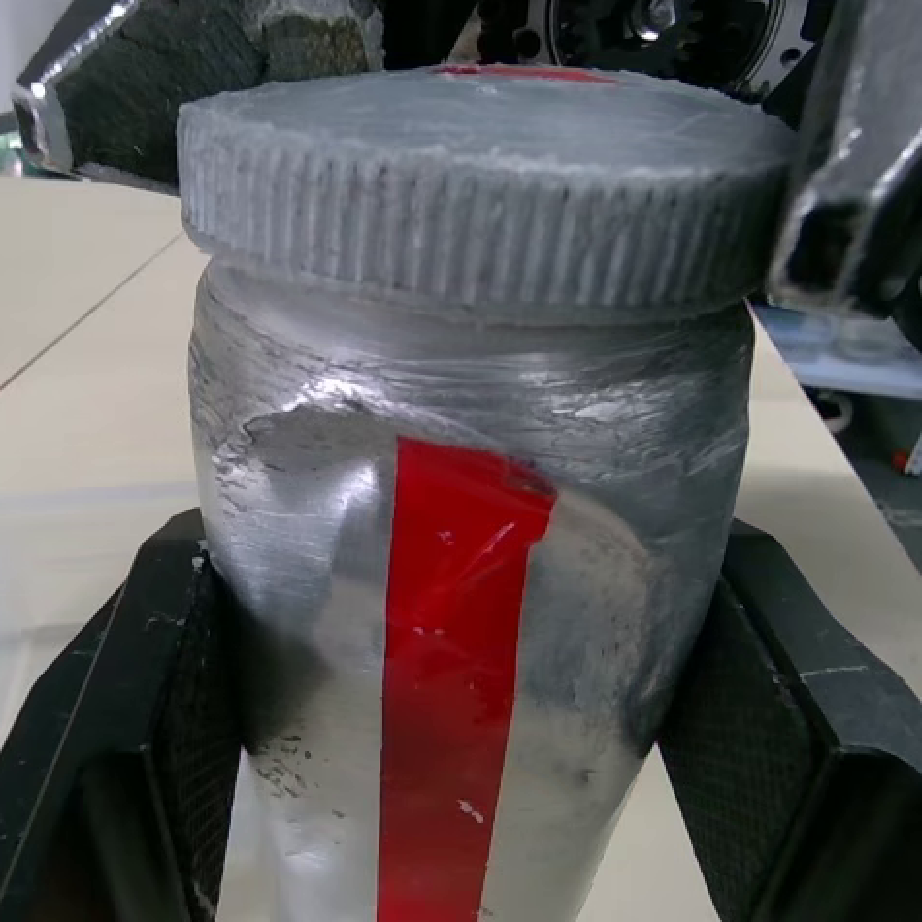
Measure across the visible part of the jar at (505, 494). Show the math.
True span ≈ 4.6 cm
Opposite edges: (200, 494), (734, 494)
Span in the image = 734 − 200 = 534 px
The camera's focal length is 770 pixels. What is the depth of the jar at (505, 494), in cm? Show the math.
Depth = focal length × true span ÷ span in the image = 770 × 4.6 ÷ 534 = 6.6 cm
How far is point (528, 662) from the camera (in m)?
0.063
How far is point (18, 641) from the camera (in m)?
0.208
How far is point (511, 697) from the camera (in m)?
0.065
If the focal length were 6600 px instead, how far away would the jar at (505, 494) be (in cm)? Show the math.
Depth = focal length × true span ÷ span in the image = 6600 × 4.6 ÷ 534 = 56.9 cm
